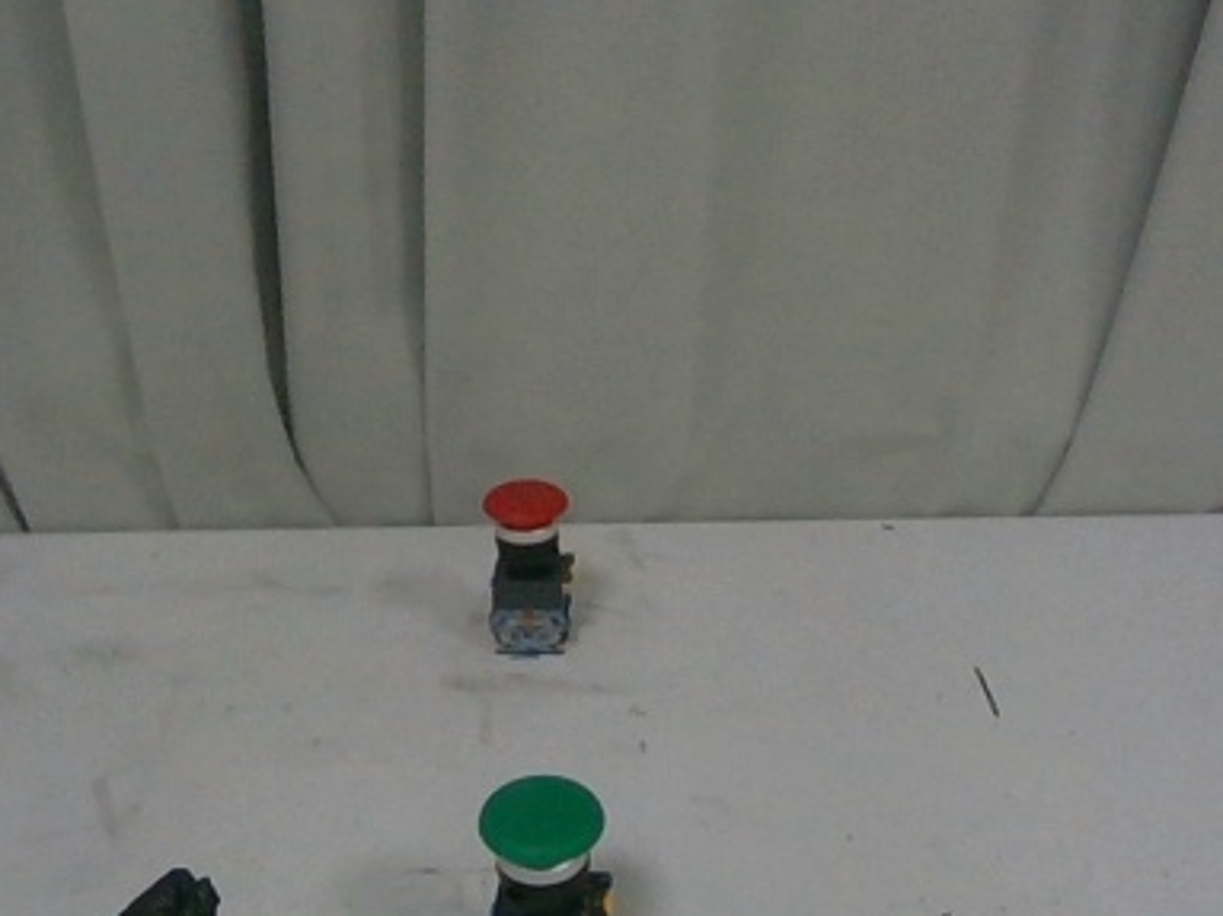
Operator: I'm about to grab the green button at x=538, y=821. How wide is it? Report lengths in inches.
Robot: approximately 1.4 in
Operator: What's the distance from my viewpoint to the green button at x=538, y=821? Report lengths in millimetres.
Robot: approximately 383 mm
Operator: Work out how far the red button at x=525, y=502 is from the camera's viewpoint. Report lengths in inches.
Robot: approximately 22.2 in
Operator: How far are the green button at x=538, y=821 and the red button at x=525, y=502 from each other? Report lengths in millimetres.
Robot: approximately 212 mm
